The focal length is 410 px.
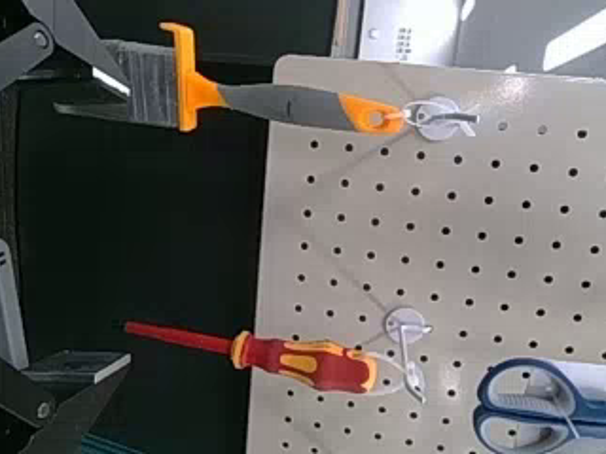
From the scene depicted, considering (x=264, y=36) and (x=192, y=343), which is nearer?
(x=192, y=343)

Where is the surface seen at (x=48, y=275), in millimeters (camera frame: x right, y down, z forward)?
(-267, 51, 438)

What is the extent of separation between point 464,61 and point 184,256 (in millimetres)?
315

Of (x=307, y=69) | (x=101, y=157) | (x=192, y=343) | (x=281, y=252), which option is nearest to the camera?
(x=192, y=343)

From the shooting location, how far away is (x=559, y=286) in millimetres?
322

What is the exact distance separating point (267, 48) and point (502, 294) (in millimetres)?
295

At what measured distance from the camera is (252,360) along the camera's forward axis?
282 millimetres

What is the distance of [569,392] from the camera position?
0.825 feet

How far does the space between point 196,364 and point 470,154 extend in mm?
332

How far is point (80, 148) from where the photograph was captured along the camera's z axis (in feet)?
1.326

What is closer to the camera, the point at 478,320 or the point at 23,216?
the point at 478,320

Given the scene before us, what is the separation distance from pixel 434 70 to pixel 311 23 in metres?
0.122

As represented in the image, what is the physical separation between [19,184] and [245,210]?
0.781 feet

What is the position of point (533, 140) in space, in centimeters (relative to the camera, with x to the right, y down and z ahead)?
(17.6, -6.6, 30.7)

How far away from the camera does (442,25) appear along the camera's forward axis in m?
0.357

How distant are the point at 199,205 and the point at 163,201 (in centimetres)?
3.6

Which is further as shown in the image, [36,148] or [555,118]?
[36,148]

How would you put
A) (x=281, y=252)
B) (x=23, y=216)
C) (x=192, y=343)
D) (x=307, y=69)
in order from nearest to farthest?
(x=192, y=343), (x=307, y=69), (x=281, y=252), (x=23, y=216)

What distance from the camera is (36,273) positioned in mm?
441

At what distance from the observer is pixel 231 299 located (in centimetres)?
40.4

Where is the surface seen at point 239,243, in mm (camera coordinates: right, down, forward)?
(-59, 15, 391)

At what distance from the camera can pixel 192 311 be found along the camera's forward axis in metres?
0.415

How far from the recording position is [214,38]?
379 mm
